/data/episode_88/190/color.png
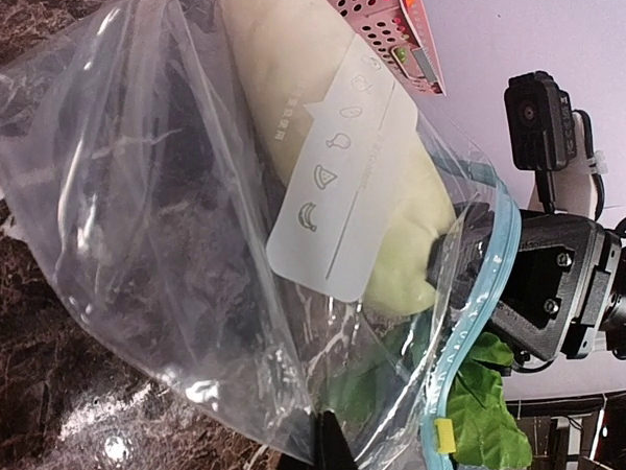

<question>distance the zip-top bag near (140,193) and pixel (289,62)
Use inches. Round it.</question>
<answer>3 inches</answer>
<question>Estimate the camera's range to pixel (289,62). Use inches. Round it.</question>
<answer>5 inches</answer>
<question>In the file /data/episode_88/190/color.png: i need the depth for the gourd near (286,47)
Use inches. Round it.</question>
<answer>5 inches</answer>
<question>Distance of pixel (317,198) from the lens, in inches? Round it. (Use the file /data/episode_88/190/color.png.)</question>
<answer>5 inches</answer>
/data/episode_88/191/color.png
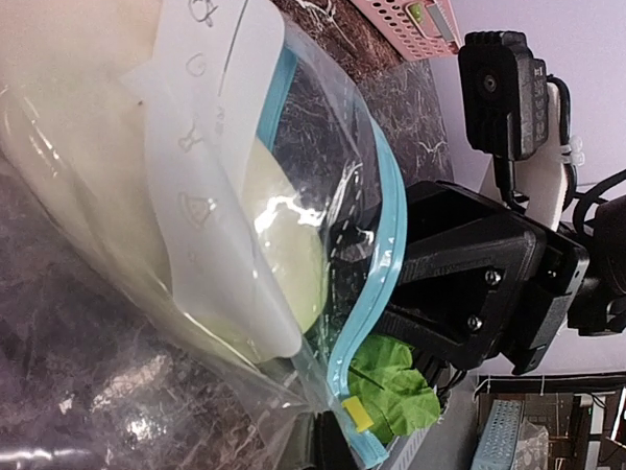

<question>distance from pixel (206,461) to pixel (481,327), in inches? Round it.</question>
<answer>5 inches</answer>
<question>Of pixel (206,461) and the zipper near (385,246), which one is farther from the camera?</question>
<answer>Pixel (206,461)</answer>
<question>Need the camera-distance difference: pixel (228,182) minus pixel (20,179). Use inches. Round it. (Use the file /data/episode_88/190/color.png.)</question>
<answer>3 inches</answer>
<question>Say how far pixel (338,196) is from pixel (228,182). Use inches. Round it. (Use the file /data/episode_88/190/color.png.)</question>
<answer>3 inches</answer>
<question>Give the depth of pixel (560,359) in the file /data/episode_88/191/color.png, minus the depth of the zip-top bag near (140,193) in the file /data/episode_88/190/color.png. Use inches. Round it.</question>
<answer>19 inches</answer>
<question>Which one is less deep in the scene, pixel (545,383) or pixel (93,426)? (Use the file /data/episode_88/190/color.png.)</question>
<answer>Pixel (93,426)</answer>
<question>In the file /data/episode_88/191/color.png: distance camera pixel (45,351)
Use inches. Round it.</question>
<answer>4 inches</answer>
